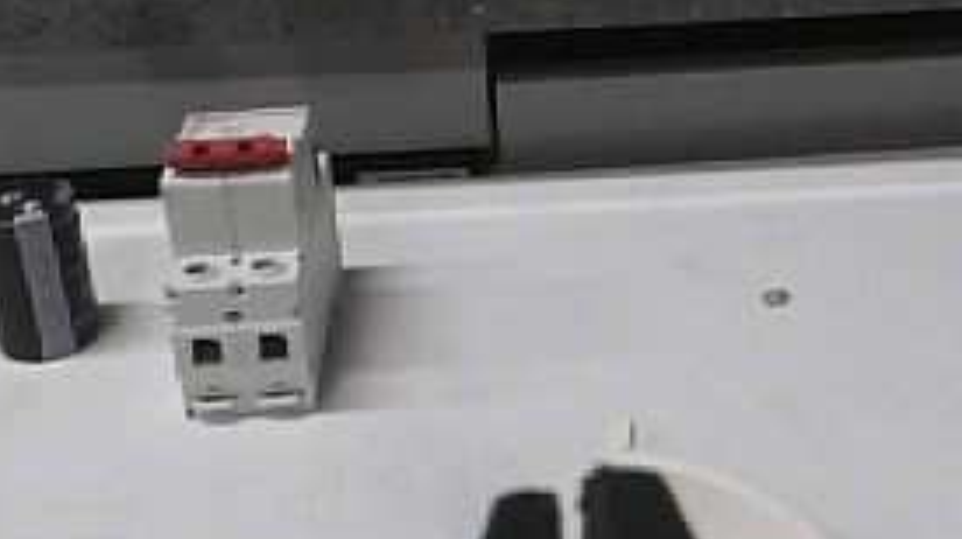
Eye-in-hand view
Measured along its longest side, the breaker at (243, 169) is about 8.1 cm.
